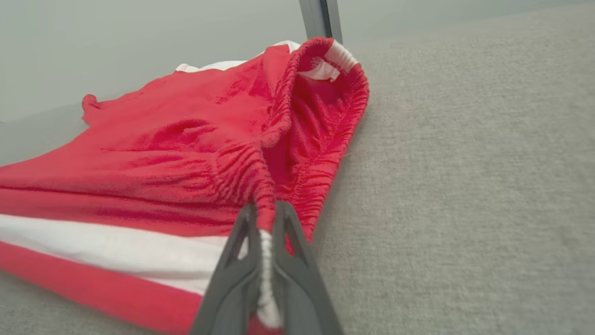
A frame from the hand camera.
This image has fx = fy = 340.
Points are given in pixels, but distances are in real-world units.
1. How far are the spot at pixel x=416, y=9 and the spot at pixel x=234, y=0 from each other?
The vector from the spot at pixel x=416, y=9 to the spot at pixel x=234, y=0 has a length of 33.6 centimeters.
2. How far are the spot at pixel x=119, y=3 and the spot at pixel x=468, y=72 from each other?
The vector from the spot at pixel x=119, y=3 to the spot at pixel x=468, y=72 has a length of 72.0 centimeters.
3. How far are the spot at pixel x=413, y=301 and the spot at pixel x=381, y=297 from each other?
The vector from the spot at pixel x=413, y=301 to the spot at pixel x=381, y=297 has a length of 1.1 centimeters.
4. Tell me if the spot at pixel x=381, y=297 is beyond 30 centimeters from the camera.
No
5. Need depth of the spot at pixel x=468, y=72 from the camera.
The camera is separated from the spot at pixel x=468, y=72 by 25.1 centimeters.
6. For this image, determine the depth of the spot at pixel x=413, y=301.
The depth of the spot at pixel x=413, y=301 is 13.1 centimeters.
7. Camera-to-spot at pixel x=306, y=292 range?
The spot at pixel x=306, y=292 sits 7.0 centimeters from the camera.
